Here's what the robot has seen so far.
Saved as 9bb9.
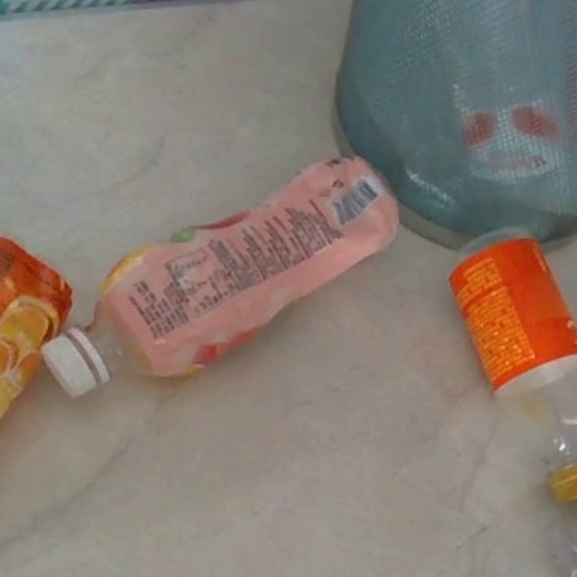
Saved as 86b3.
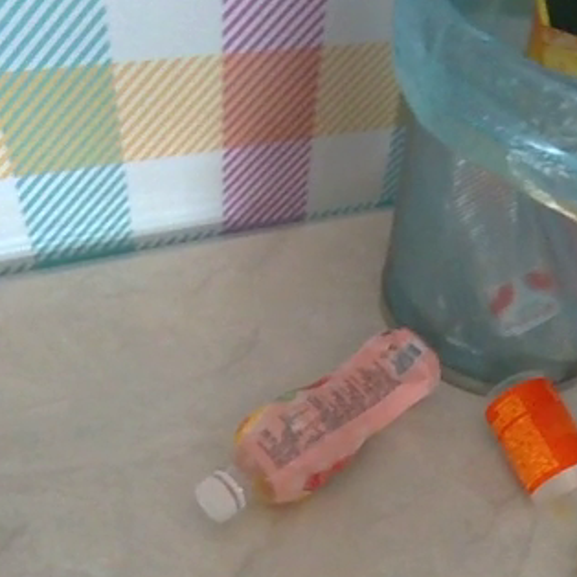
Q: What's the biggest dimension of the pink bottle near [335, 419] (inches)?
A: 8.2
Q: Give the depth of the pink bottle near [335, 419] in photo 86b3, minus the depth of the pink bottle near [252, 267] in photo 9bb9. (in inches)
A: 5.1
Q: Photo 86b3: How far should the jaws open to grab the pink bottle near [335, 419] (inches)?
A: 2.4
